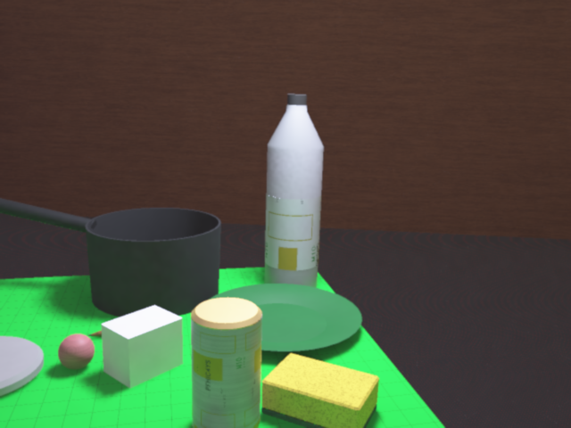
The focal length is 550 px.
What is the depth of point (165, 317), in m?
0.634
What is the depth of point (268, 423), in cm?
54.1
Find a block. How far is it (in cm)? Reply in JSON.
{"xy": [142, 345], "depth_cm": 59.6}
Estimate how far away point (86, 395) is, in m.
0.579
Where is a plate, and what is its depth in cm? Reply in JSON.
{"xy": [299, 316], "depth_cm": 78.1}
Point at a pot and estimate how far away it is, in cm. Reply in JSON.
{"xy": [143, 263], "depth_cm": 74.3}
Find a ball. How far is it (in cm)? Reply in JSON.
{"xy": [76, 351], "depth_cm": 61.1}
